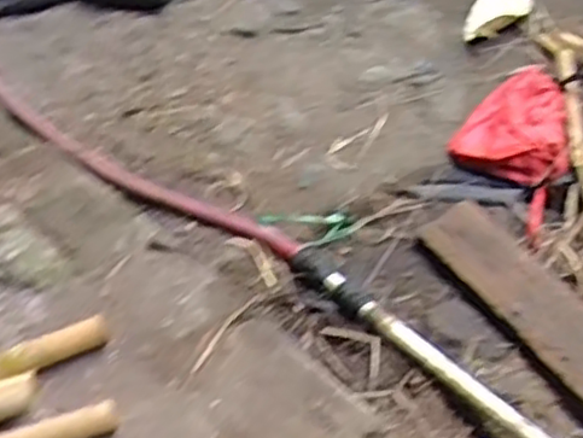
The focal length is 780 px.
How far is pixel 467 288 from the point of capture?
0.894m

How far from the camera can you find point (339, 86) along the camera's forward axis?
1212 millimetres

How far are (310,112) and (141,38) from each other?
0.368 meters

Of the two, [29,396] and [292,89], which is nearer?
[29,396]

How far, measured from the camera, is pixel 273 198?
1.055 metres

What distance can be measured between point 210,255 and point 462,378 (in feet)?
1.155

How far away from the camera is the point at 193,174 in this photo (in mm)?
1082

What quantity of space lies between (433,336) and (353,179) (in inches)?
11.49

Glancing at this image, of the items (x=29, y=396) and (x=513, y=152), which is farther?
(x=513, y=152)

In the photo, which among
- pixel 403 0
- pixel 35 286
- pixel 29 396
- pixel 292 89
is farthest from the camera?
pixel 403 0

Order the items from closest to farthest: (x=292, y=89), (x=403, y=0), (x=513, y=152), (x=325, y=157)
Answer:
(x=513, y=152) < (x=325, y=157) < (x=292, y=89) < (x=403, y=0)

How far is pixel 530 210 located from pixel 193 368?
1.483 feet

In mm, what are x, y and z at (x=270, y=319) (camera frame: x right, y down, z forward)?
(-21, 112, 892)

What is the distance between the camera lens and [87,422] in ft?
2.474

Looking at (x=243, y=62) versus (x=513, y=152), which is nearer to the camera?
(x=513, y=152)

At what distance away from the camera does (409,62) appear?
123.6 cm

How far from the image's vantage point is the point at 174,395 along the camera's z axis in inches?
31.63

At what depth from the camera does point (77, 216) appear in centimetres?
97.7

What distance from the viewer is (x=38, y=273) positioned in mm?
903

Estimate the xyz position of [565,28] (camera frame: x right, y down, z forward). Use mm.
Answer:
(448, -314, 1231)

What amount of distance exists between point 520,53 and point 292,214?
0.468 meters

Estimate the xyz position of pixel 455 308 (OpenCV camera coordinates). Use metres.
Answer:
(0.187, 0.102, 0.876)

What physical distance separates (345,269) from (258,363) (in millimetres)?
208
